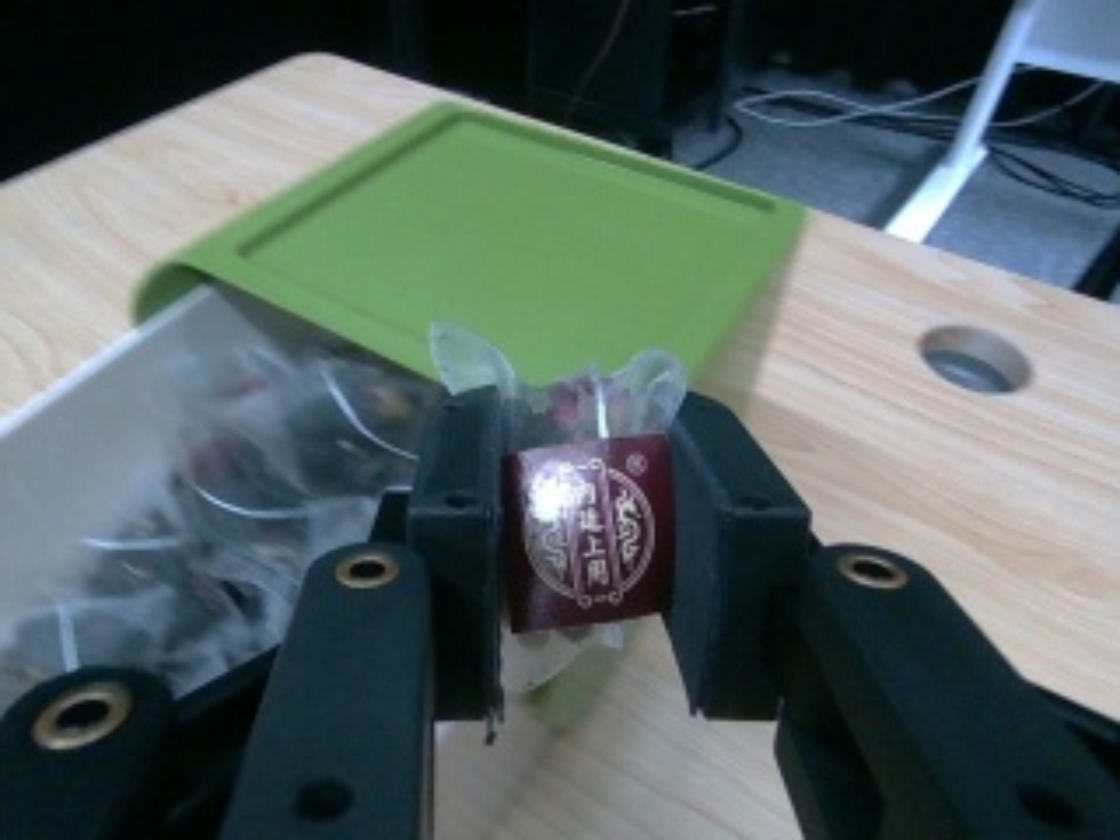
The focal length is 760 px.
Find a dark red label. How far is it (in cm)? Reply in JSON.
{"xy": [589, 530], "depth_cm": 8.9}
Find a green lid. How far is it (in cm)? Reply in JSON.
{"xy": [491, 225], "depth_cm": 22.5}
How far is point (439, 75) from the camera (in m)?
1.549
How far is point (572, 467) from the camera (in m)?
0.090
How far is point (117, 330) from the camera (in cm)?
39.0
